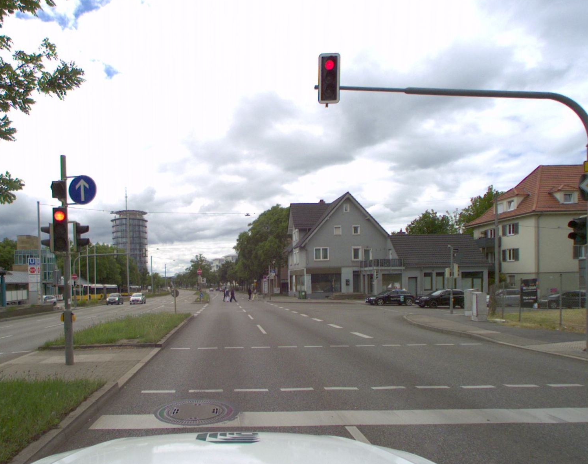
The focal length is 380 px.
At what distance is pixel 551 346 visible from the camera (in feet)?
33.7

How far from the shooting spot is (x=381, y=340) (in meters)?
11.2

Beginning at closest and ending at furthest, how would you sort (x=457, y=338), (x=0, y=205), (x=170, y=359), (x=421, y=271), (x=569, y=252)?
(x=0, y=205)
(x=170, y=359)
(x=457, y=338)
(x=421, y=271)
(x=569, y=252)

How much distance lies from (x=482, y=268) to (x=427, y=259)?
18.2 ft

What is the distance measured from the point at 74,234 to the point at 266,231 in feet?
179

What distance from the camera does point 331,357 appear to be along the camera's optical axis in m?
8.39

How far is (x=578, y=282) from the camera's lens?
4560cm

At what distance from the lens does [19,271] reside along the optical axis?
5619 cm

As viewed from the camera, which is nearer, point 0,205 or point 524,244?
point 0,205

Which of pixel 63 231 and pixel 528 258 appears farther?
pixel 528 258

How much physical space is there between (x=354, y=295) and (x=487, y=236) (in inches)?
768

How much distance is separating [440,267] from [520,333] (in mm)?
31937

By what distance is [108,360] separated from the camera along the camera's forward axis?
7252mm

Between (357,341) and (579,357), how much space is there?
4647 millimetres

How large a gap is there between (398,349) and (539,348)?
3.30 metres

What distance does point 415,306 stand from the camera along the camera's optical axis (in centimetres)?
3404

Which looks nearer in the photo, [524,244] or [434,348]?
[434,348]

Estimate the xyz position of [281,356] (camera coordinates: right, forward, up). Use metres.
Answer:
(-0.31, 8.35, -2.75)

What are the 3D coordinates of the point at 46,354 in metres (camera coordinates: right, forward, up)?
(-5.90, 7.90, -2.83)

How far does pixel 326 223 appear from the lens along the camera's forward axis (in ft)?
150

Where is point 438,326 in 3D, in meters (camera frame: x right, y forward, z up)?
(4.96, 14.36, -3.37)

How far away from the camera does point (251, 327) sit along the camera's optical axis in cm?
1429

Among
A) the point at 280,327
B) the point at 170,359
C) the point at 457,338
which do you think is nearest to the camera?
the point at 170,359
